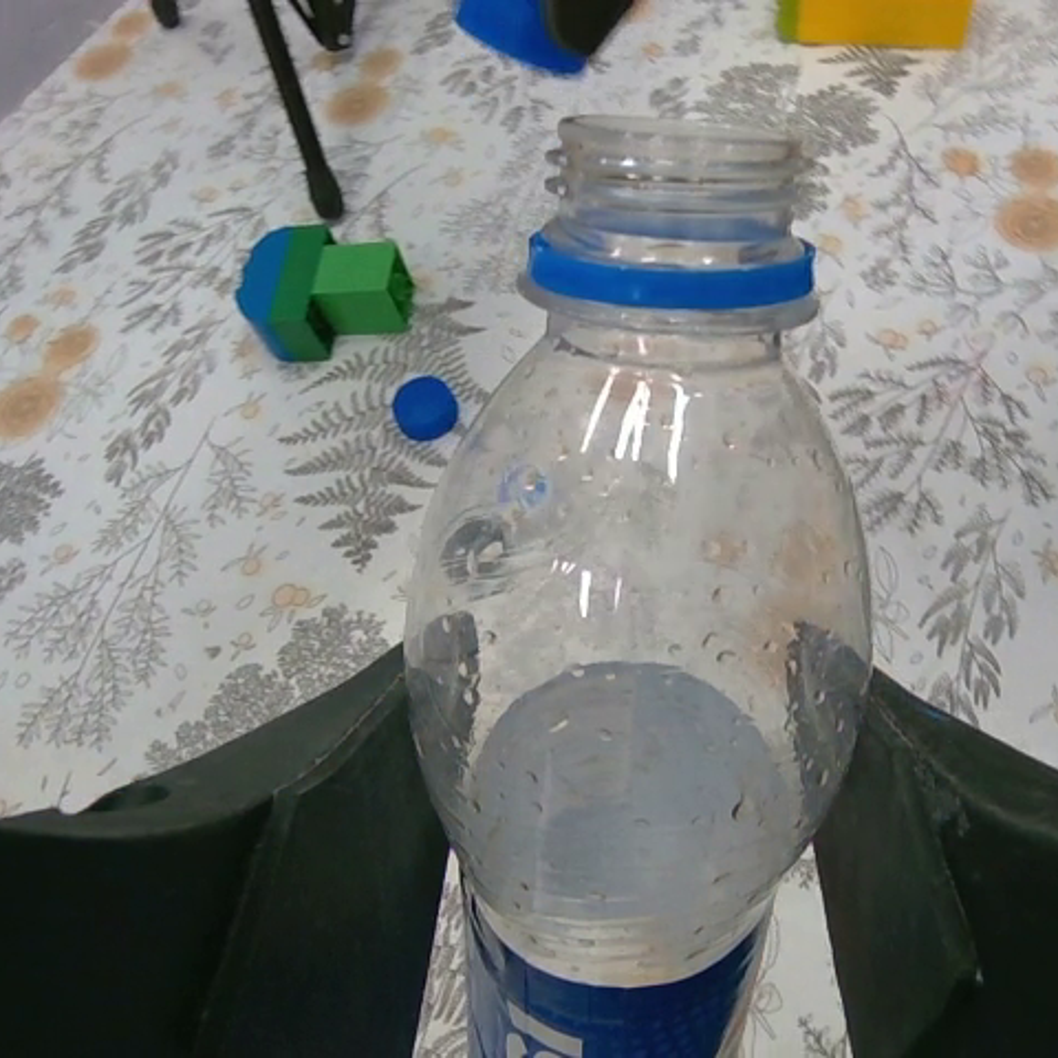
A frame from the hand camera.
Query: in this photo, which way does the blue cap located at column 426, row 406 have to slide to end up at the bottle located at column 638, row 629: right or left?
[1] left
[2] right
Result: 2
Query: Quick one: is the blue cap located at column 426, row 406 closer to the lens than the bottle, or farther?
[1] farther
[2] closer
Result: 1
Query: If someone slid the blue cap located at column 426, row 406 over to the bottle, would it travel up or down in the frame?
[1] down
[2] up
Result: 1
